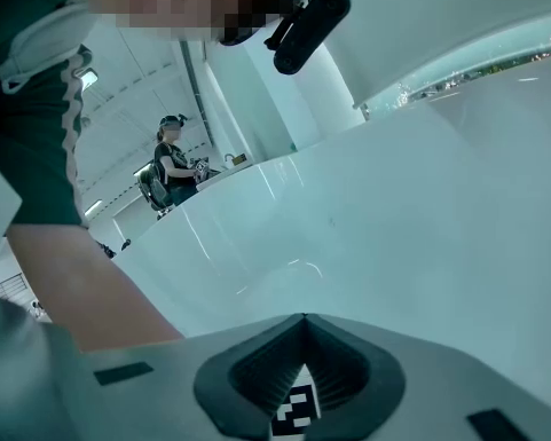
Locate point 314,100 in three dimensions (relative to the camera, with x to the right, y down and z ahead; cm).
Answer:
(10.1, -35.2, 43.6)

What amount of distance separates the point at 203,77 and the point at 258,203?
2.316 m

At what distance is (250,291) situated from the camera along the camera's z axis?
27.68 inches

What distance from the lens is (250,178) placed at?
89.4 centimetres

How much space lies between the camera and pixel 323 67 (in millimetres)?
422

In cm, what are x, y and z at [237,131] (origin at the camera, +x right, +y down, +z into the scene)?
(-46.8, -104.1, 193.1)

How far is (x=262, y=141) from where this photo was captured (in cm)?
145.7

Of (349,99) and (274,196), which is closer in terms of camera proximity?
(349,99)

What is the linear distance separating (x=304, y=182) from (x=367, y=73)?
379mm

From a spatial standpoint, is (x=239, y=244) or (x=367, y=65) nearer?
(x=367, y=65)

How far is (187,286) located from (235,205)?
0.424 metres

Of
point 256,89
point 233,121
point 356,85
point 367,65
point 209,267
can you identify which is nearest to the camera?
point 367,65

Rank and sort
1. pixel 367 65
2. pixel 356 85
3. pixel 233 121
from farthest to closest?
pixel 233 121, pixel 356 85, pixel 367 65

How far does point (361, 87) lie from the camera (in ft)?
1.309

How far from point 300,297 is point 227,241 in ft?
1.416

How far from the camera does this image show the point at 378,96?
16.52 inches

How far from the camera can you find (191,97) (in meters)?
2.612

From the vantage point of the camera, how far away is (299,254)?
74.1 cm

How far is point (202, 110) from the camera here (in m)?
3.053

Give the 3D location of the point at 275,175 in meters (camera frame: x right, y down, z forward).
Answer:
(-0.003, -0.198, 0.759)

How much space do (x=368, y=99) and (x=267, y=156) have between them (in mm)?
1225

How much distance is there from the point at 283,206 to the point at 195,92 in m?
3.029

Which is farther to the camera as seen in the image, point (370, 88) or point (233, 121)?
point (233, 121)
